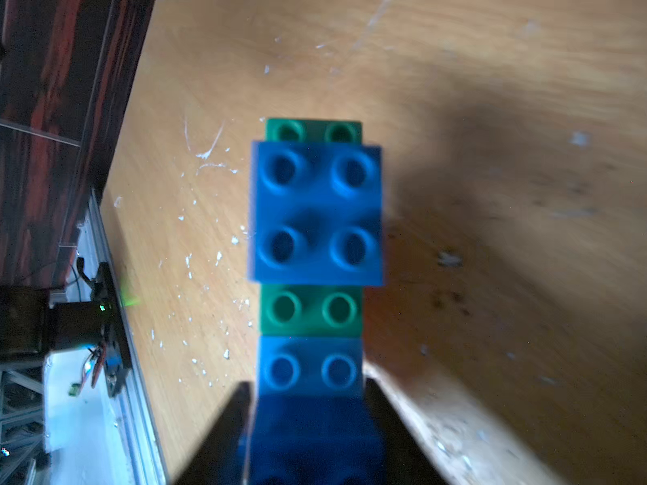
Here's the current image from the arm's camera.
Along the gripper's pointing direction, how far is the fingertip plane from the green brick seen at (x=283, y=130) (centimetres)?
roughly 2.8 centimeters
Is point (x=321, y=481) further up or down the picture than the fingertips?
down
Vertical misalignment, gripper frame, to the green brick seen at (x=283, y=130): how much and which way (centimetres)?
up by 7.9 centimeters
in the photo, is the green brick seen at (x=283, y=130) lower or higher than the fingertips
higher
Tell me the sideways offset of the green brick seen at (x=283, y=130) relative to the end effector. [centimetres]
left by 0.6 centimeters
